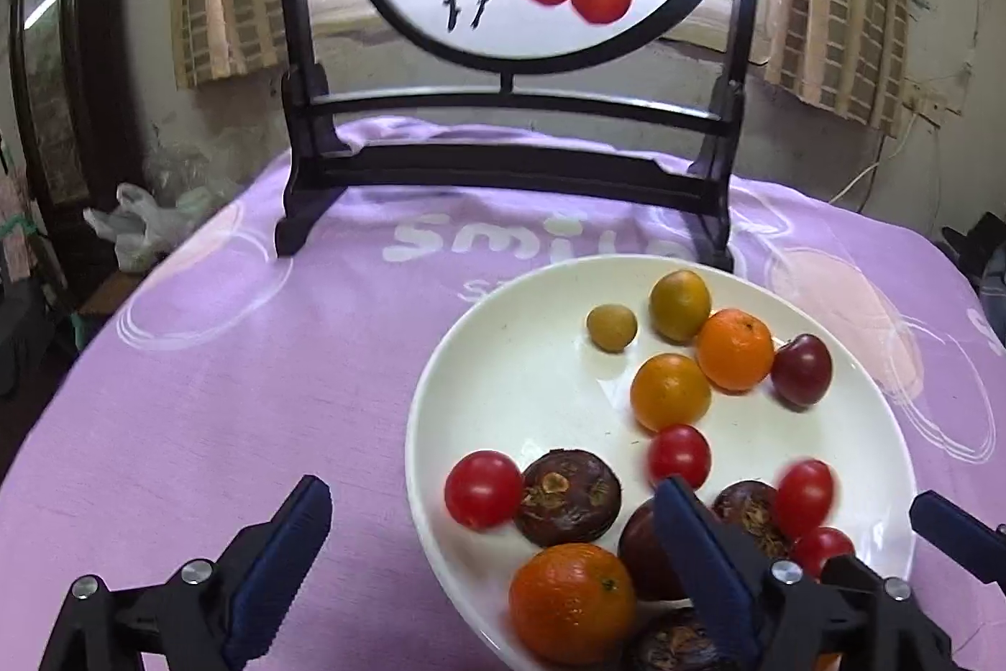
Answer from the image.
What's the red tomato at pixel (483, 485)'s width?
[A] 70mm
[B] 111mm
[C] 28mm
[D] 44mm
C
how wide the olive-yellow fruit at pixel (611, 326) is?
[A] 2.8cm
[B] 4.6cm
A
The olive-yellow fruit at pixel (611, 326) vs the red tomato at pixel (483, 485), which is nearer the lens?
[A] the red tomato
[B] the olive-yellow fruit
A
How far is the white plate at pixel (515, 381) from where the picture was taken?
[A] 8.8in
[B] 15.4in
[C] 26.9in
A
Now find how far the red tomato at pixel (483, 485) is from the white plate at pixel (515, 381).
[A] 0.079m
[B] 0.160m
A
